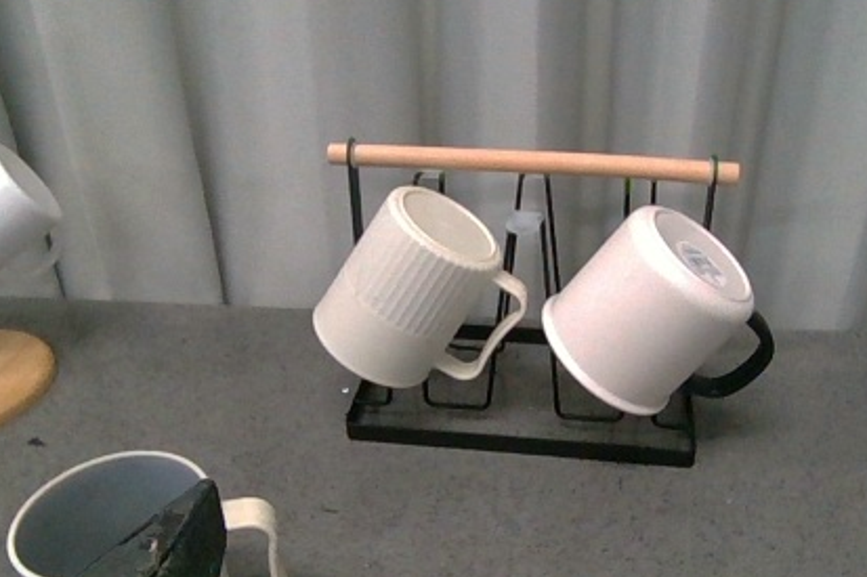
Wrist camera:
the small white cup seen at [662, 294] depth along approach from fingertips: 30.9 cm
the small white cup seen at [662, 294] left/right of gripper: Right
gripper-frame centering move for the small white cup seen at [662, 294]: Right: 8.2 cm / down: 14.1 cm
